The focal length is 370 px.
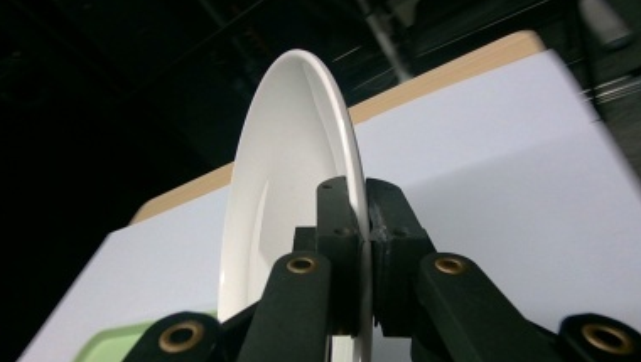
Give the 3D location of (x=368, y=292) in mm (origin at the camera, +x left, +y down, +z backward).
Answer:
(-11, 25, -81)

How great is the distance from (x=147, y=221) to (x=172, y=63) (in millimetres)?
742

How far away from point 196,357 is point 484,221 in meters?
0.255

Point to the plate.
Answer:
(284, 169)

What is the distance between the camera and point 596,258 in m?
0.209

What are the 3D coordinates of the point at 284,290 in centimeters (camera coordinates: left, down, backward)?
(0.6, 1.9, -6.3)

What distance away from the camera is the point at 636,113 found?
1.011m

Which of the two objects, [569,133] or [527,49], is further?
[527,49]

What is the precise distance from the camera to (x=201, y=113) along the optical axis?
154.1 centimetres

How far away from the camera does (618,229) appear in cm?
21.3

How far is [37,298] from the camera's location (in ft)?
3.501

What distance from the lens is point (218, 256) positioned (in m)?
0.443

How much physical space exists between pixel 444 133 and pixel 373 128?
100 mm

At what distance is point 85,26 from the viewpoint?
1.216 meters

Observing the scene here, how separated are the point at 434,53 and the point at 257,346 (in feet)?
3.640

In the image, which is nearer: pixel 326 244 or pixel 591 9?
pixel 326 244

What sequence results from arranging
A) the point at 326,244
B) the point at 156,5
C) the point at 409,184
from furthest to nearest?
the point at 156,5 > the point at 409,184 > the point at 326,244

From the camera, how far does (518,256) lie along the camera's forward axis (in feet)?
0.768
